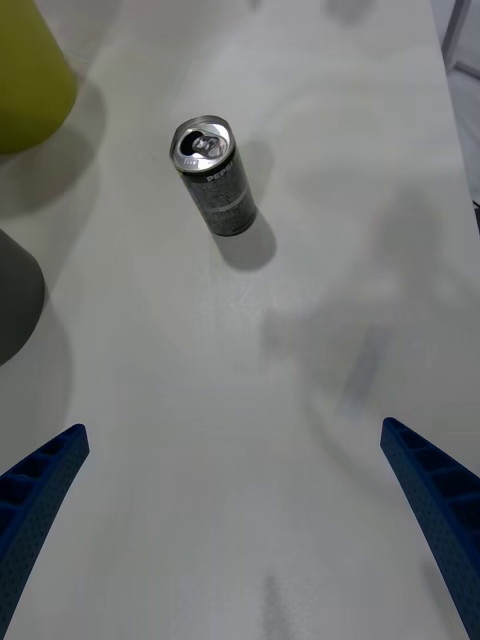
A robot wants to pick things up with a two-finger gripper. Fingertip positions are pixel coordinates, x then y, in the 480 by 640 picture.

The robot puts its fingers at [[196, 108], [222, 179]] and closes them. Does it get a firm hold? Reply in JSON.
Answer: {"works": false, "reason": "finger_hits_object"}

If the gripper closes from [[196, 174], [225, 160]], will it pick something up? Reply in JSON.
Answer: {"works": false, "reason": "too_narrow"}

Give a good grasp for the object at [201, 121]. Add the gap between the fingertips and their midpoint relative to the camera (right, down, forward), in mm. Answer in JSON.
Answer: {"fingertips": [[170, 185], [251, 149]], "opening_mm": 74, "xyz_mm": [-23, -129, 328]}

